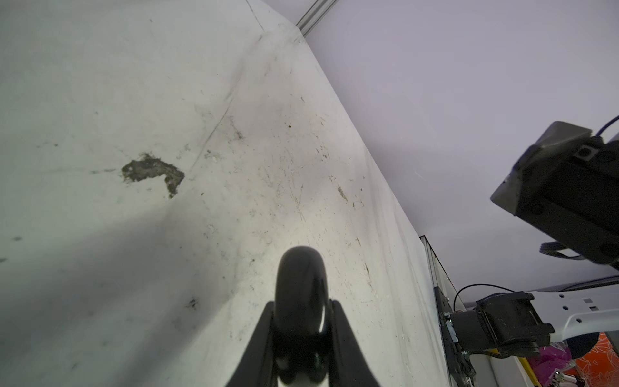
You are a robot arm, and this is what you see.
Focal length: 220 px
Input: Depth of the point at 255,241 from the viewer in centimetres?
Output: 16.6 centimetres.
Input: Camera distance of the small dark irregular scrap at 150,173 in centimetres?
Output: 12.6 centimetres.
Input: Report the depth value at the round black charging case at 301,278. Measure in centimetres.
Output: 7.9 centimetres.
Input: What's the depth of the point at 488,273 in this frame in centimetres?
Output: 69.5 centimetres.
Input: What is the Euclidean distance between the small dark irregular scrap at 150,173 and the round black charging case at 301,278 in centimetres?
Output: 10.8 centimetres.
